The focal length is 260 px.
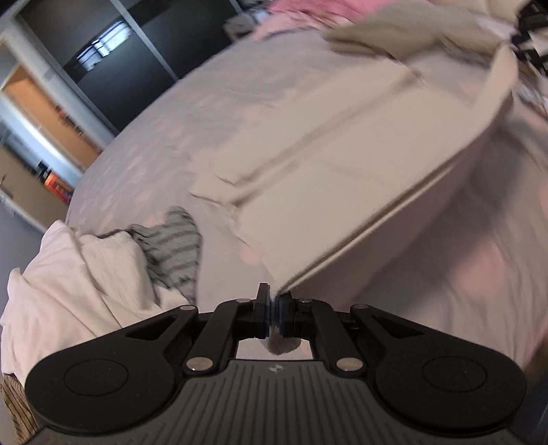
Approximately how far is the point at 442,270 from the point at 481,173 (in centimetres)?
15.7

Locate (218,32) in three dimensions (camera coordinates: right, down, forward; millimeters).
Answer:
(-588, -1992, 2000)

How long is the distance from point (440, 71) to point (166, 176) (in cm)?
71.7

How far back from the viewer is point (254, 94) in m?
0.671

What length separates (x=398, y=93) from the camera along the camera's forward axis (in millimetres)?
402

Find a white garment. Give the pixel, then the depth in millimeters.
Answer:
(67, 284), 279 millimeters

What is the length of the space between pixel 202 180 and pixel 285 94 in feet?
1.009

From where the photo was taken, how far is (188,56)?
2.028 m

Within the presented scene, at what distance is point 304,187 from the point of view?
0.367m

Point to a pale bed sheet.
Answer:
(192, 112)

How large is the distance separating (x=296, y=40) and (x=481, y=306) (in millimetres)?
1115

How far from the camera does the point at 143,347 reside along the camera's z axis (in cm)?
6.1

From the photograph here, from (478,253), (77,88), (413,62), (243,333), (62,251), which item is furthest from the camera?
(77,88)

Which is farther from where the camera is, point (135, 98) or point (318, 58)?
point (135, 98)

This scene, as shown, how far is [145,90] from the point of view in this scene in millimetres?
2037

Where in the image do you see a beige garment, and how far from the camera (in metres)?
[336, 171], 0.360 metres

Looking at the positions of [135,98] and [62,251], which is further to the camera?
[135,98]

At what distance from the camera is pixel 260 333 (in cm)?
9.5

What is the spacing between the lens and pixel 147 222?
529mm

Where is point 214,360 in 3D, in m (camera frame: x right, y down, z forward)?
(-0.016, 0.036, 0.061)
